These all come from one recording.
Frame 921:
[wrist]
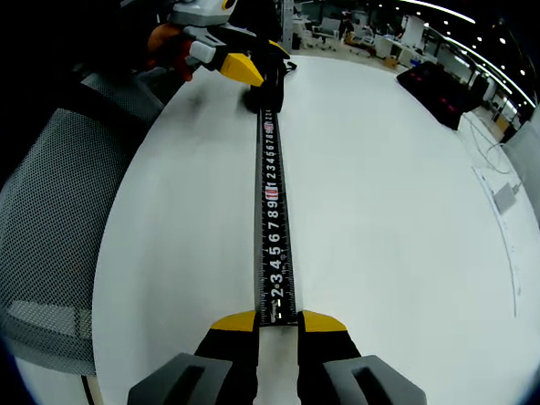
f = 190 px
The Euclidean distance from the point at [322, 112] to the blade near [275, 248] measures twenty-one centimetres.
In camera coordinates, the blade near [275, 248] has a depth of thirteen centimetres.
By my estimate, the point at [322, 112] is twenty-five centimetres from the camera.
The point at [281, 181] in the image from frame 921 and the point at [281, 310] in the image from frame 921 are eleven centimetres apart.
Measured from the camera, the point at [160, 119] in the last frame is twenty-eight centimetres away.
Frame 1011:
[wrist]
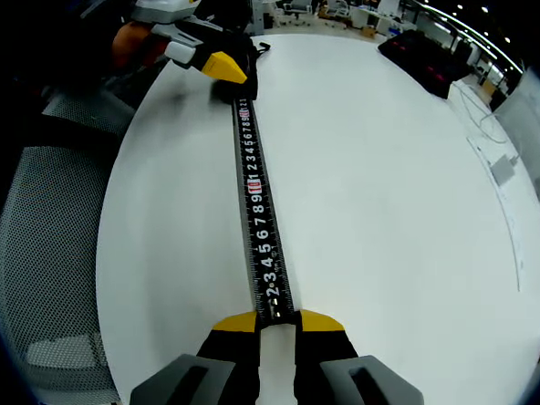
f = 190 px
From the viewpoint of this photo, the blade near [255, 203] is fourteen centimetres away.
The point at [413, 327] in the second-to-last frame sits ten centimetres from the camera.
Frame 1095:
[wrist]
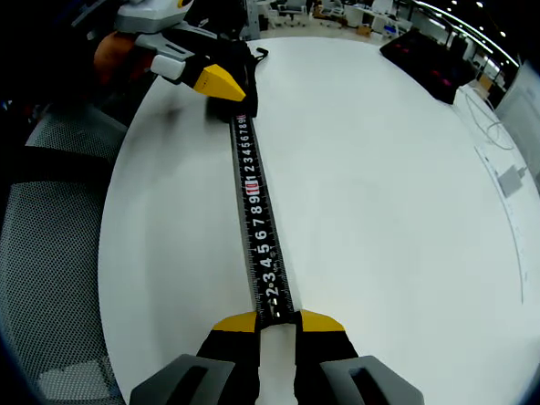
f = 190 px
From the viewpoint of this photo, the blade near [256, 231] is thirteen centimetres away.
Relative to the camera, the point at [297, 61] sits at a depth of twenty-seven centimetres.
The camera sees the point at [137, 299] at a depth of thirteen centimetres.
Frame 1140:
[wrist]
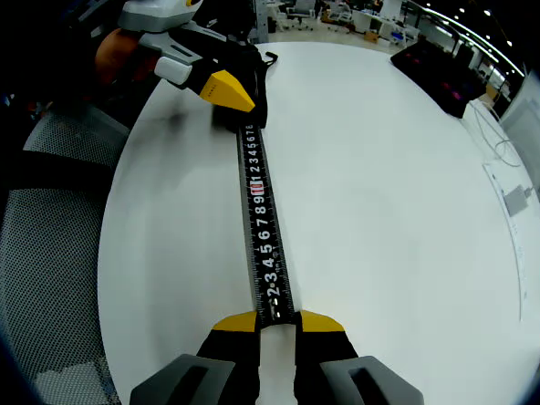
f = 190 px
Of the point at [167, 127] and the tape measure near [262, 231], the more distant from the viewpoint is the point at [167, 127].
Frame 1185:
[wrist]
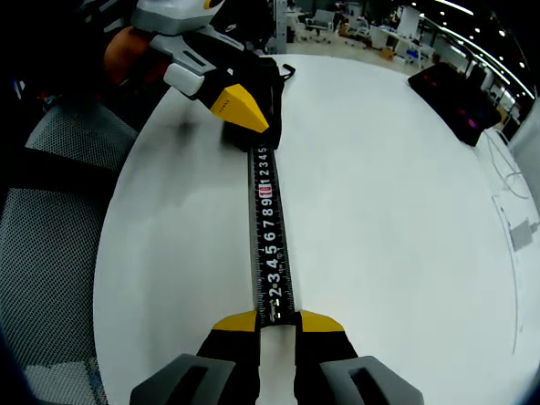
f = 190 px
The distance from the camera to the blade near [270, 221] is thirteen centimetres.
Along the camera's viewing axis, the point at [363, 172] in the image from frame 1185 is eighteen centimetres out.
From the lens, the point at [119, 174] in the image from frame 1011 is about twenty centimetres away.
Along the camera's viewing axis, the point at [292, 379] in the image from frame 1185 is nine centimetres out.
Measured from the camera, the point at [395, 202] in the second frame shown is fifteen centimetres away.
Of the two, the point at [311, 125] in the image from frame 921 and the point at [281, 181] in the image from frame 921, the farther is the point at [311, 125] in the image from frame 921.
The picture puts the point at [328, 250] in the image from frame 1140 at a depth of fourteen centimetres.
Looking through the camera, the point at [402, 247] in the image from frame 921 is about fourteen centimetres away.
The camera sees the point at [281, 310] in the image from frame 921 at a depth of ten centimetres.
